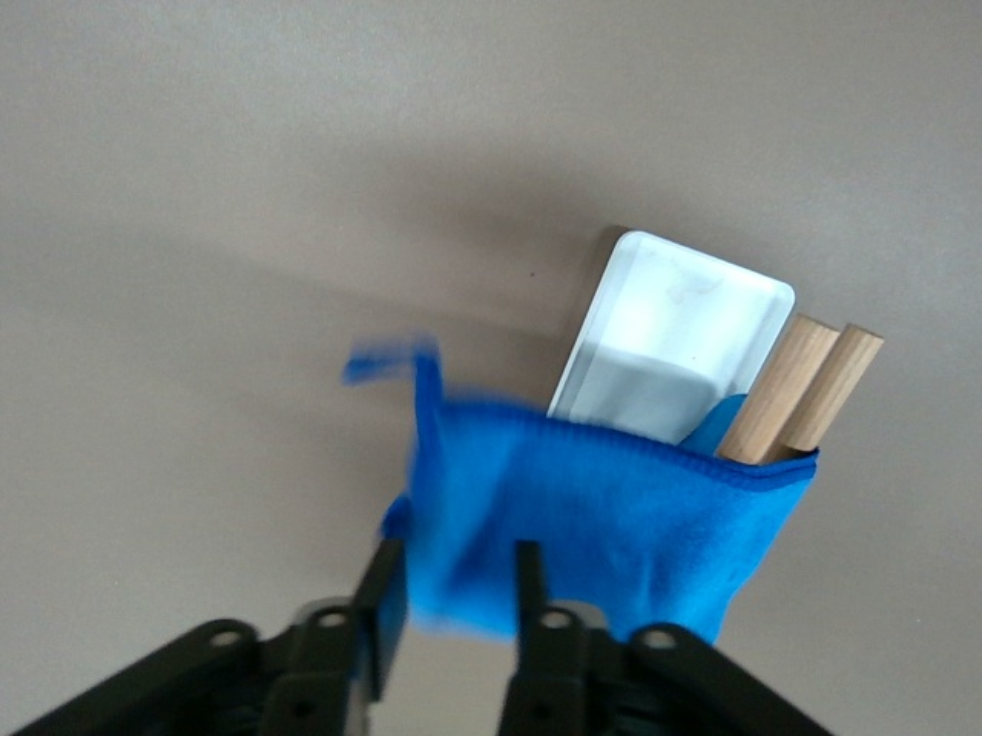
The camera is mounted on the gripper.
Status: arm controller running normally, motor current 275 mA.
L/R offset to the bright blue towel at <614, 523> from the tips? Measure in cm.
right: 4.9
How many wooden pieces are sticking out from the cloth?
Two wooden pieces
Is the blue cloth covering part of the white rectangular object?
Yes, the blue cloth covers the lower part of the white object.
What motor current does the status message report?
275 mA
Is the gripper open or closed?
It is open
